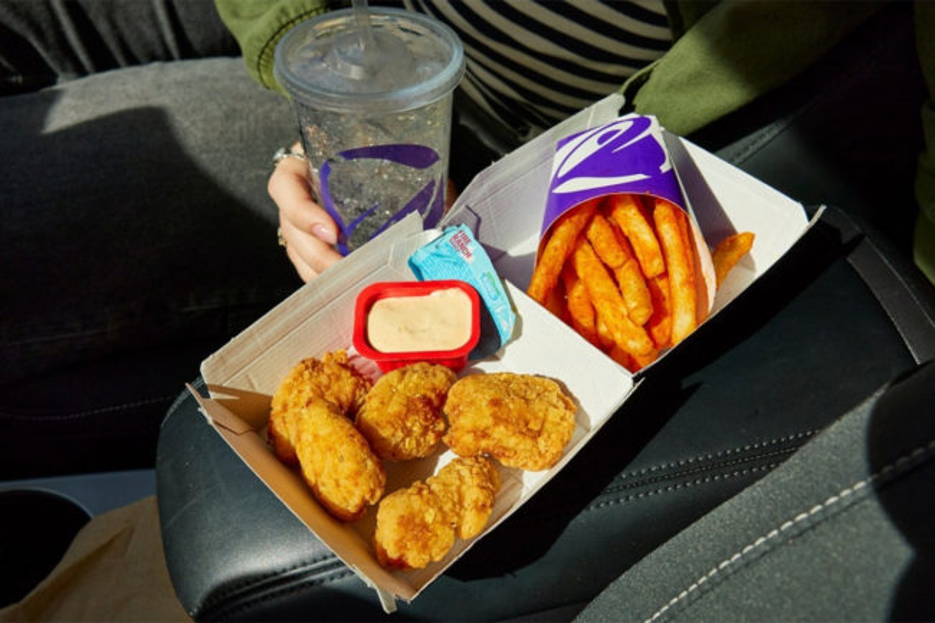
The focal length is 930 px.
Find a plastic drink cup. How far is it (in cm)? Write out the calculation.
Position in the image: (374, 114)
Opposite edges: (366, 13), (383, 229)
Apparent span = √((383 - 366)² + (229 - 13)²) = 217 px
Real span ≈ 10.9 cm
Depth = focal length · real span / apparent span = 930 · 10.9 / 217 = 46.7 cm
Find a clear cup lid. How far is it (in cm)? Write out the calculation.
Position in the image: (370, 61)
Opposite edges: (275, 64), (463, 59)
Apparent span = √((463 - 275)² + (64 - 59)²) = 188 px
Real span ≈ 9.3 cm
Depth = focal length · real span / apparent span = 930 · 9.3 / 188 = 46.0 cm
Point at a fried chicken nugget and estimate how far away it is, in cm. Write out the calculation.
Position in the image: (509, 419)
Opposite edges: (445, 410), (573, 428)
Apparent span = √((573 - 445)² + (428 - 410)²) = 129 px
Real span ≈ 6.0 cm
Depth = focal length · real span / apparent span = 930 · 6.0 / 129 = 43.3 cm
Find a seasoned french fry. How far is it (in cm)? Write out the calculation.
Position in the image: (678, 268)
Opposite edges: (668, 202), (686, 335)
Apparent span = √((686 - 668)² + (335 - 202)²) = 134 px
Real span ≈ 6.6 cm
Depth = focal length · real span / apparent span = 930 · 6.6 / 134 = 45.8 cm
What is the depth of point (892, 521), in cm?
31.0
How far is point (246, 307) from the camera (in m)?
0.571
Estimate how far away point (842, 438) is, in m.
0.327
